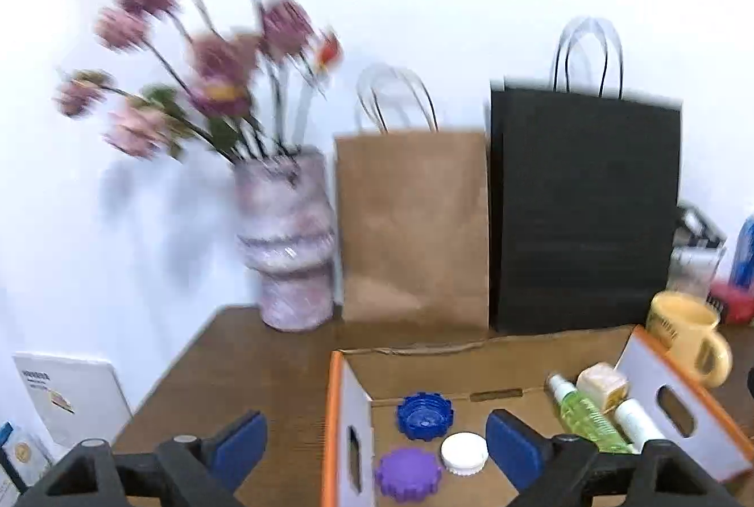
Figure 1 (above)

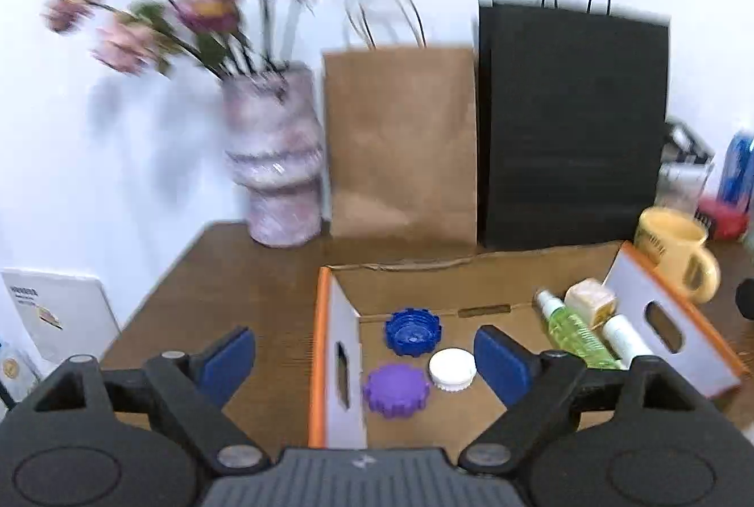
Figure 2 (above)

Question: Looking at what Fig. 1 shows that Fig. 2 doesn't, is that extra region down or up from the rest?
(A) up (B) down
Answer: A

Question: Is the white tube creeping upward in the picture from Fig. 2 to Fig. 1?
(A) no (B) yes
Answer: A

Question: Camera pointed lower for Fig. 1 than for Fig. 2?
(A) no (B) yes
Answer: A

